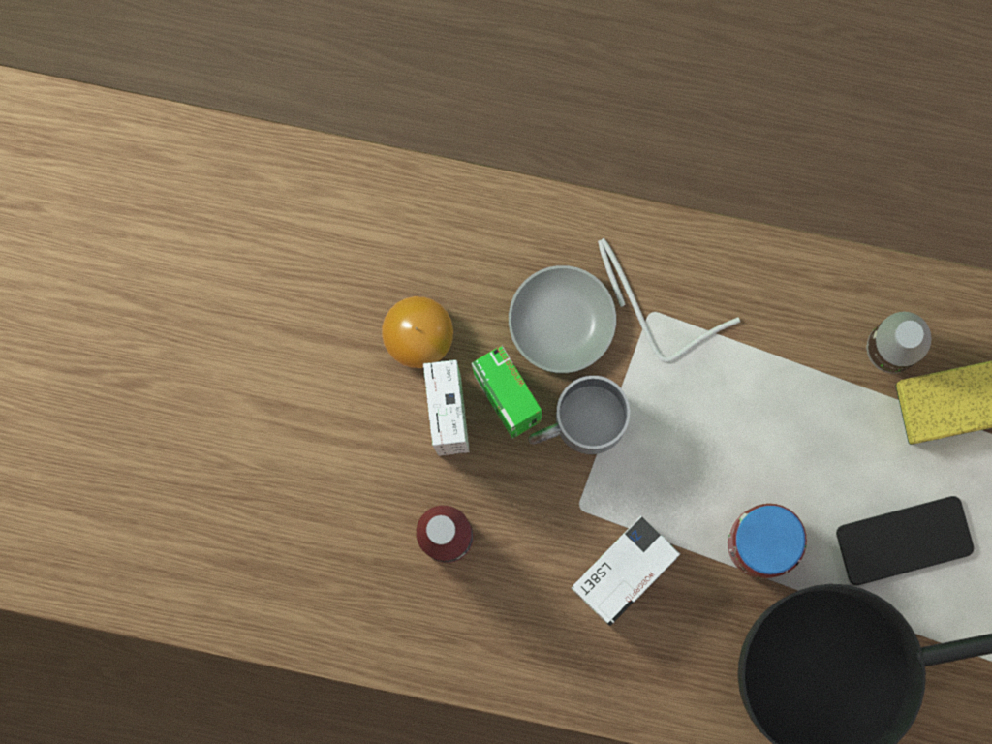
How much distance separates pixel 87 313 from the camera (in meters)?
3.422

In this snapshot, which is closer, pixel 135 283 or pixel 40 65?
pixel 135 283

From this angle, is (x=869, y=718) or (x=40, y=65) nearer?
(x=869, y=718)

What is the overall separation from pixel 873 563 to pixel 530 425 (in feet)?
1.368

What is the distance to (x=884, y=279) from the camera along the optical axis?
3.414 metres

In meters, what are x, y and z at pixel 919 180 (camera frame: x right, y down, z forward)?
(0.585, -0.264, 4.136)

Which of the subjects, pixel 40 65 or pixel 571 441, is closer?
pixel 571 441

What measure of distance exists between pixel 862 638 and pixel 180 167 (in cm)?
94.4

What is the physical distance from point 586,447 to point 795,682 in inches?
14.40

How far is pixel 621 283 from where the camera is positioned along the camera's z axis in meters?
3.418

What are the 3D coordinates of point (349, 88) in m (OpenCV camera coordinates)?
(-0.204, -0.393, 4.157)

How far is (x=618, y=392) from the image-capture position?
10.922 feet

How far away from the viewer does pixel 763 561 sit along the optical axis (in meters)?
3.269

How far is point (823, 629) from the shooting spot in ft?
11.073

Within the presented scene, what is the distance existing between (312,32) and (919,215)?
0.879m

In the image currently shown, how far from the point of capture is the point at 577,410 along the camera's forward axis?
3400 millimetres

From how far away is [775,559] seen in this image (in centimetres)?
326.9
